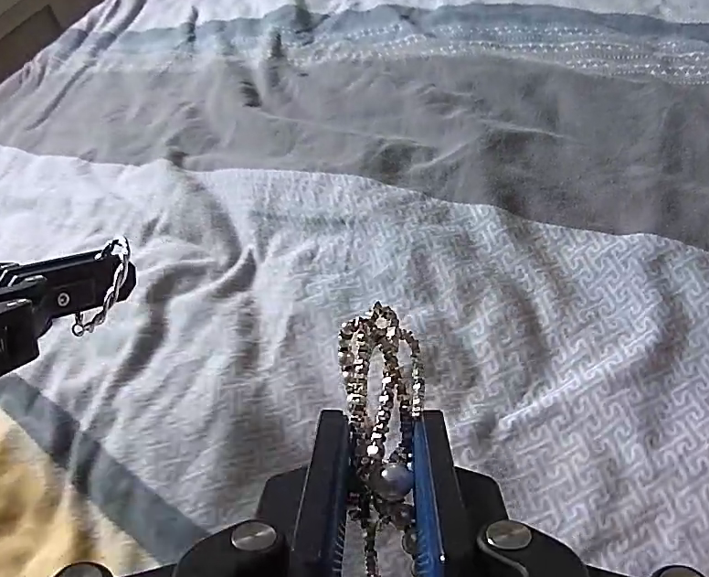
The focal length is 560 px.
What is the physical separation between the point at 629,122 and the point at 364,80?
189 millimetres

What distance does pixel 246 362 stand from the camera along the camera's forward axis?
0.24 metres

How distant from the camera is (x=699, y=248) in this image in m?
0.20

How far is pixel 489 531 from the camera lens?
0.263 feet

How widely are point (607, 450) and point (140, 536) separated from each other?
0.18 metres

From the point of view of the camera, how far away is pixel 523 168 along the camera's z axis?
0.862 feet

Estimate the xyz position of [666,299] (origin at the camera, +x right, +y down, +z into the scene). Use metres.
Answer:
(0.120, 0.004, 0.194)

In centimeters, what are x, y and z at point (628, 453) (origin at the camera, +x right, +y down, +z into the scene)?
(9.0, 5.5, 16.5)

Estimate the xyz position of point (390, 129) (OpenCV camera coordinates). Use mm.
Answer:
(21, -93, 321)

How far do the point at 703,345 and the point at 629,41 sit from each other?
0.850 feet

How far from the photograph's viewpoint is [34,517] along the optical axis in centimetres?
21.5

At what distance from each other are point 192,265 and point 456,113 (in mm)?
172

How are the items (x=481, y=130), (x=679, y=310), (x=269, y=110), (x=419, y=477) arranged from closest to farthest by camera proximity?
(x=419, y=477), (x=679, y=310), (x=481, y=130), (x=269, y=110)

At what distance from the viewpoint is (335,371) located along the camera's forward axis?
0.22 metres

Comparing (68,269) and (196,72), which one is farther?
(196,72)

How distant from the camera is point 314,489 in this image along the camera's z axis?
9.3 centimetres

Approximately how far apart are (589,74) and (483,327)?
0.662 ft

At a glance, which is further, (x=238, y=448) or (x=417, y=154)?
(x=417, y=154)

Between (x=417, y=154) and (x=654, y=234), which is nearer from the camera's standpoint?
(x=654, y=234)

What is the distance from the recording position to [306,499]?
0.09 metres

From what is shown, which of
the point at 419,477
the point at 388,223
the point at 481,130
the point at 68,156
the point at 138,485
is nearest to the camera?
the point at 419,477

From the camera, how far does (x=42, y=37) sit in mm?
1311

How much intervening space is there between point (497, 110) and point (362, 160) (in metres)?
0.09
